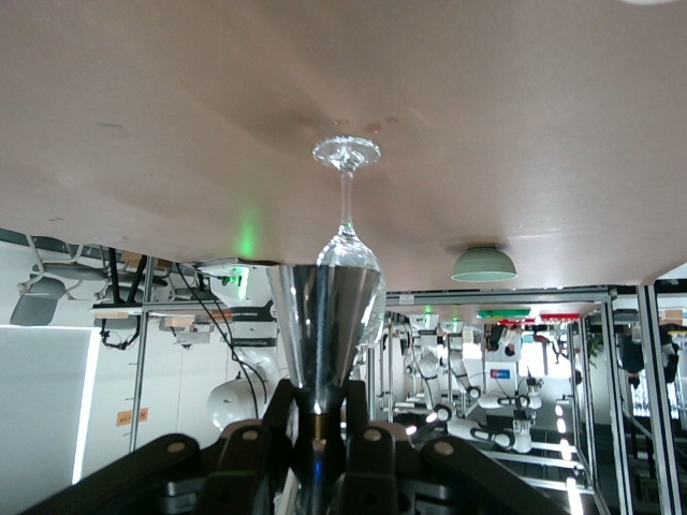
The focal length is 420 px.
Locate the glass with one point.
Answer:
[346,204]

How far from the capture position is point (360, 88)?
1.046 feet

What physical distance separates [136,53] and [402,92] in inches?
7.51

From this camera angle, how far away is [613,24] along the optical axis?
25.1cm

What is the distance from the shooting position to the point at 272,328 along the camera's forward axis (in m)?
1.05

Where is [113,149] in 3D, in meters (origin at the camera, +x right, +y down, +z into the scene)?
(-0.241, -0.116, 0.425)

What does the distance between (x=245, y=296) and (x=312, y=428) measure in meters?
0.92

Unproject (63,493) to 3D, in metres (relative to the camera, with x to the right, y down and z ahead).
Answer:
(-0.064, 0.052, 0.094)

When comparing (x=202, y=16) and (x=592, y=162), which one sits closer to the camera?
(x=202, y=16)

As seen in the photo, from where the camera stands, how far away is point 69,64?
0.29 m

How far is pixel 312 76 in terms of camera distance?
304 mm

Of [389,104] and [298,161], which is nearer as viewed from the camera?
[389,104]

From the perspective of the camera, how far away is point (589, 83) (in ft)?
1.01

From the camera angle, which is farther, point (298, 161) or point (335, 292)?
point (298, 161)

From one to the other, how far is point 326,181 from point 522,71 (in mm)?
264

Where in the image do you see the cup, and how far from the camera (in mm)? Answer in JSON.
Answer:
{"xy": [323, 322], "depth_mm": 142}

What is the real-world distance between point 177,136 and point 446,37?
26.5 cm

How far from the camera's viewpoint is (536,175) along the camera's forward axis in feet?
1.59

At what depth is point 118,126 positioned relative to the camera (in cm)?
37.8
